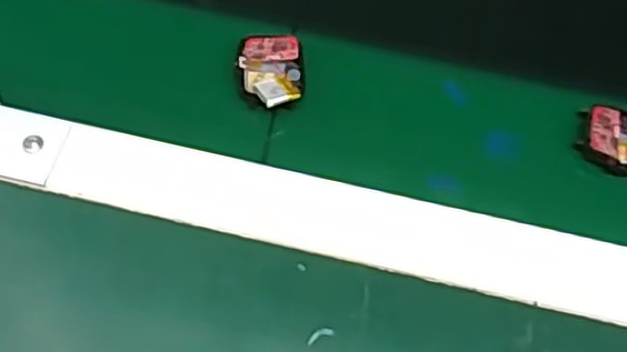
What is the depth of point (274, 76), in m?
0.410
